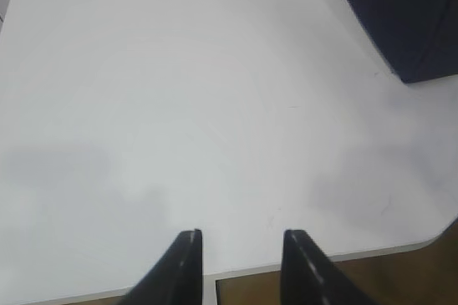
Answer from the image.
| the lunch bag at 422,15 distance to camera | 0.30 m |
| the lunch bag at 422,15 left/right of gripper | right |
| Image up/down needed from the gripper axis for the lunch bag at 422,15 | up |
